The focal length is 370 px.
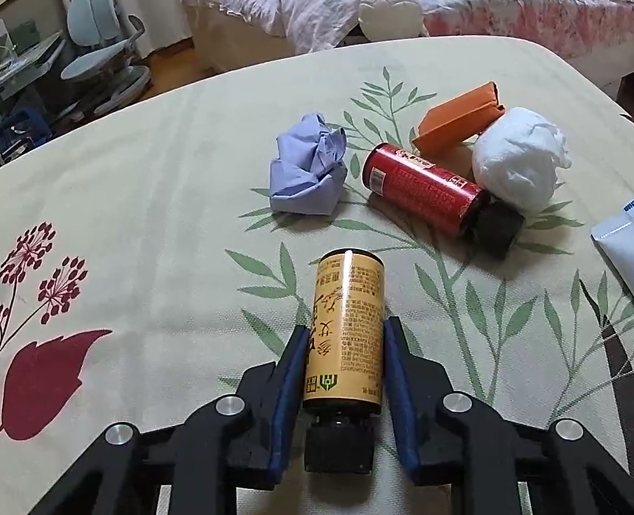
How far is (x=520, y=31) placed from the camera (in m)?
0.573

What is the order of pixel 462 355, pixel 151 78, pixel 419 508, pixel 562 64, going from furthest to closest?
pixel 151 78 > pixel 562 64 > pixel 462 355 > pixel 419 508

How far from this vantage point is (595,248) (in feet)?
0.430

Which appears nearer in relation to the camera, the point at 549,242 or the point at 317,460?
the point at 317,460

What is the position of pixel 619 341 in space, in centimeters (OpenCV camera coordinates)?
(11.4, 3.4, 10.5)

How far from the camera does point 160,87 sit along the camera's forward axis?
1930mm

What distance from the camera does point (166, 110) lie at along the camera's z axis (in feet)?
0.891

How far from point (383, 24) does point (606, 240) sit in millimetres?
436

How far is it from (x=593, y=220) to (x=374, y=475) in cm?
14.7

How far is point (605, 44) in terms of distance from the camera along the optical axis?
73.7 cm

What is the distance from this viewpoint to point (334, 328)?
0.347ft

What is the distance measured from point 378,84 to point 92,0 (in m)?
2.323

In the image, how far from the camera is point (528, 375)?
107mm

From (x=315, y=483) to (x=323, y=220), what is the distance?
10.8cm

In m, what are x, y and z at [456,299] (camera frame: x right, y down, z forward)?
(0.051, 0.016, 0.131)

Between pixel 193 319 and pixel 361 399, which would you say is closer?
pixel 361 399

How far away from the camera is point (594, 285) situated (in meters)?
0.121

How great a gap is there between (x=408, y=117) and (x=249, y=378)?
0.176 metres

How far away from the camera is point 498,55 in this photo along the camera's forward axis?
0.840 feet

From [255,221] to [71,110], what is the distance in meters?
2.534

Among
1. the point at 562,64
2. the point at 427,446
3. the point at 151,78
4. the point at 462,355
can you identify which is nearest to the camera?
the point at 427,446

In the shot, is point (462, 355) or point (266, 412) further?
point (462, 355)

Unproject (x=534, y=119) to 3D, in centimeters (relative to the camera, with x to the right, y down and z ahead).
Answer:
(8.6, -5.5, 12.3)
